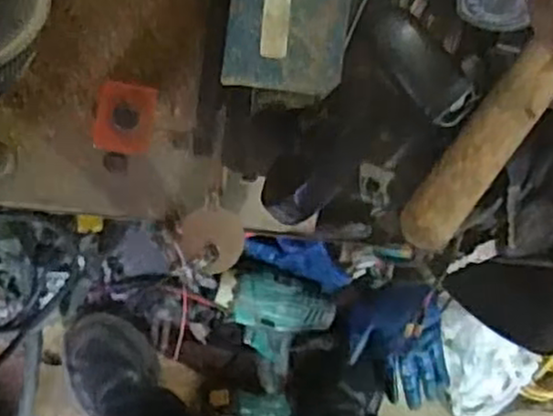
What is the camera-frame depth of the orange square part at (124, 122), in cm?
22.7
